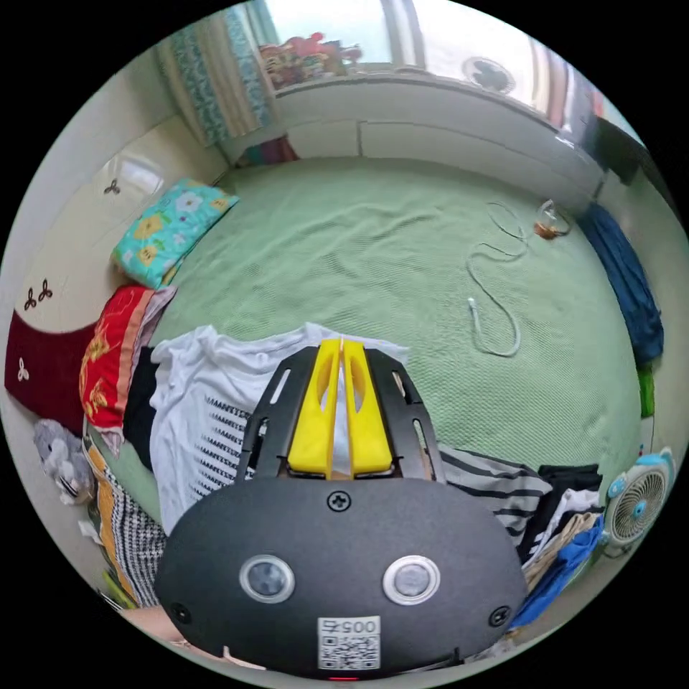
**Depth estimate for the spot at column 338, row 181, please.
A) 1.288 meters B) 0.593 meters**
B

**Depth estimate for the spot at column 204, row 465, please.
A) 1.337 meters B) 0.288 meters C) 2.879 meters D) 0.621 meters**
B

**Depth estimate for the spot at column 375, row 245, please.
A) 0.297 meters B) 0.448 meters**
B

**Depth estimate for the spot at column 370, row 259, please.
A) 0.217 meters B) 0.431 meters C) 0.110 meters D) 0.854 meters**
B

